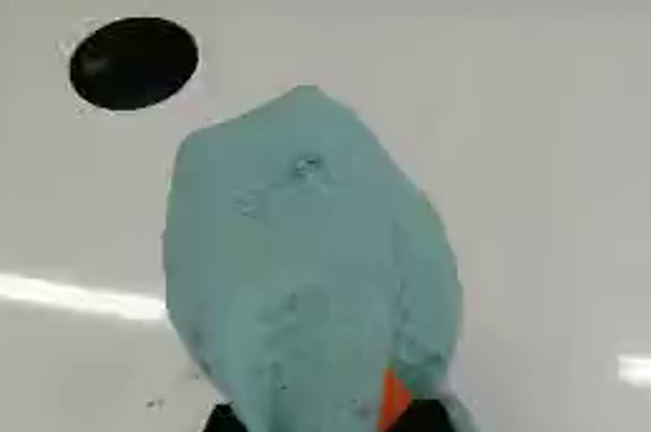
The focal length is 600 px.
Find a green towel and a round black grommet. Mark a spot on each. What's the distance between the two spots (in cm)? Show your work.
Green towel: pixel (310, 247), depth ≈ 12.9 cm
Round black grommet: pixel (134, 66), depth ≈ 39.8 cm
Gap in the image plane ≈ 18.1 cm
Depth gap = 39.8 - 12.9 = 26.9 cm
Total distance = √(gap in the image plane² + depth gap²) = √(18.1² + 26.9²) = 32.4 cm
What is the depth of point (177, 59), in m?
0.400
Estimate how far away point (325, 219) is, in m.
0.133
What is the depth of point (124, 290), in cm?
32.1
